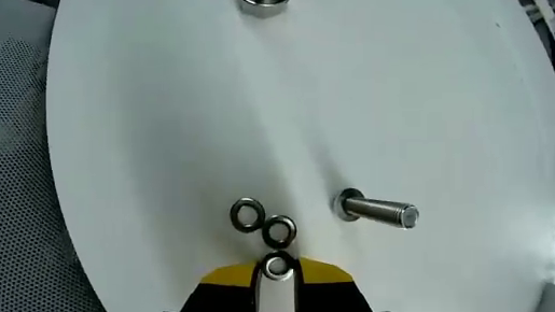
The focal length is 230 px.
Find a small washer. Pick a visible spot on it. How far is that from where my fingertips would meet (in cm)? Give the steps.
Where the fingertips would meet: pixel (284, 254), depth: about 12.8 cm
Small washer: pixel (247, 201), depth: about 12.4 cm
Ahead = object depth - fingertip depth = 12.4 - 12.8 = -0.4 cm
Right of the fingertips: about -2.1 cm
Down from the fingertips: about -3.3 cm
Total distance = sqrt(ahead^2 + right^2 + down^2) = sqrt((-0.4)^2 + (-2.1)^2 + (-3.3)^2) = 3.9 cm
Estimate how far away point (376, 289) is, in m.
0.124
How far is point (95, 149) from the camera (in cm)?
12.2
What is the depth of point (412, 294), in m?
0.125
